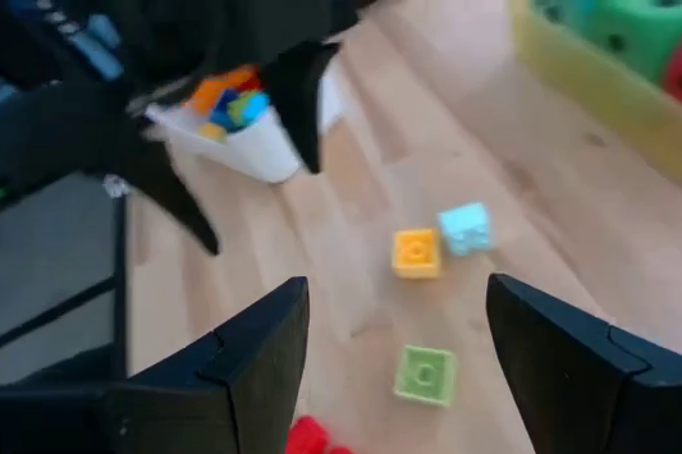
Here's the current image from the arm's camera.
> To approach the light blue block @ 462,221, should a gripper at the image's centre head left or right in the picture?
Right
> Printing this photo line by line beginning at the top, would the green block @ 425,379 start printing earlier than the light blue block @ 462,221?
No
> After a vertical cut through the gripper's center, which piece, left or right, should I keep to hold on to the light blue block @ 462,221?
Right
